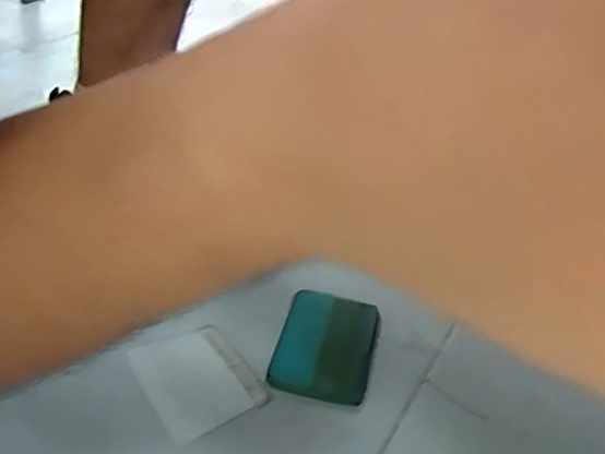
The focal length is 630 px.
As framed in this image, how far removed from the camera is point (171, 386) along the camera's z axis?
0.477 meters

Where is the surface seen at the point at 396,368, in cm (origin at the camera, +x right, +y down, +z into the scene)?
(7.7, 11.6, 51.7)

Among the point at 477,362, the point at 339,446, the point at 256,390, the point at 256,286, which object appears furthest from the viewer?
the point at 256,286

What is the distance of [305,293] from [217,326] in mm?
91

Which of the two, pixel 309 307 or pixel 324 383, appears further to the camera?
pixel 309 307

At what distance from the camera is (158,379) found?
478mm

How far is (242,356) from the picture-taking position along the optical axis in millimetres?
506

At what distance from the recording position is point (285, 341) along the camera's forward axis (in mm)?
521

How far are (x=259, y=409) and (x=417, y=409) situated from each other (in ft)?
0.392

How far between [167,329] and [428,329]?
9.06 inches

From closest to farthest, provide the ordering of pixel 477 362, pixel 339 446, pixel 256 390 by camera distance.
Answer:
pixel 339 446 < pixel 256 390 < pixel 477 362

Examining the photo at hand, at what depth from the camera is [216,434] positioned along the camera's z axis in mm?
455

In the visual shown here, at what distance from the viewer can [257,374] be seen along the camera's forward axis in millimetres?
491

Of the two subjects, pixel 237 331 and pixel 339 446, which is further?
pixel 237 331

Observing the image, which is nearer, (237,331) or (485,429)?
(485,429)

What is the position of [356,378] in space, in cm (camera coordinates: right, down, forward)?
(4.3, 12.0, 50.3)

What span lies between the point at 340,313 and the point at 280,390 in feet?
0.354

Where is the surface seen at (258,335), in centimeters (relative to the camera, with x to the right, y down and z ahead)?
(-3.8, 9.2, 53.8)

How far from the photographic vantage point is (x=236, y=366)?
0.492 meters

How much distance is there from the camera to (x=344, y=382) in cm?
49.4

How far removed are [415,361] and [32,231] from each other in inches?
13.13

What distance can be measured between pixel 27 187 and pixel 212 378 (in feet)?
0.785

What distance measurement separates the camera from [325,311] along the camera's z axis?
56.0 cm
